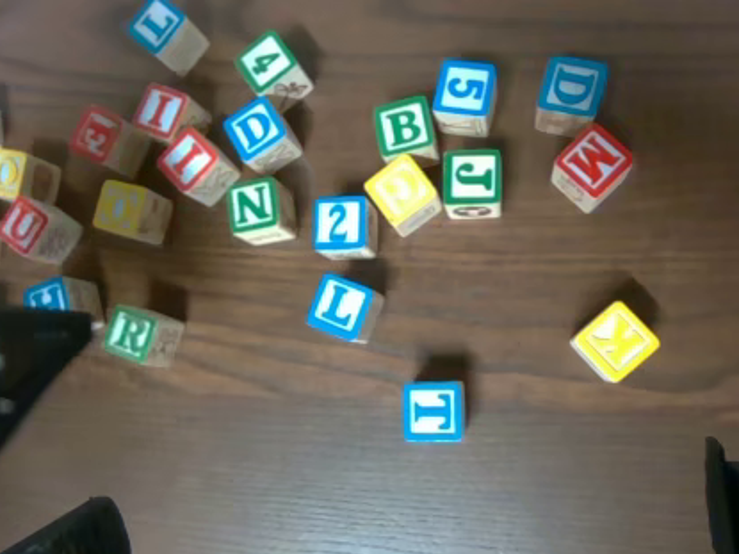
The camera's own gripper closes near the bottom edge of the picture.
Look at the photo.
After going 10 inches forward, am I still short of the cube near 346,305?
No.
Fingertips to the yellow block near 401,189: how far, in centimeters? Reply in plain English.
Straight-line range from the fingertips to the yellow block near 401,189: 24.4 centimeters.
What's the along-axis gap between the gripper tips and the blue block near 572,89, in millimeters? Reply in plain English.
Only counting the approach direction, the blue block near 572,89 is forward of the fingertip plane by 253 millimeters.
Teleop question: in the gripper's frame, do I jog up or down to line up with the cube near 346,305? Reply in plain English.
In gripper coordinates, the vertical direction toward the cube near 346,305 is down.
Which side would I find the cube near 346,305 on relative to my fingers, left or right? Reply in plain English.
With the gripper as reference, the cube near 346,305 sits to the left.
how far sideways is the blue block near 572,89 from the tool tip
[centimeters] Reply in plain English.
The horizontal offset in the image from the tool tip to the blue block near 572,89 is 8.9 centimeters right.
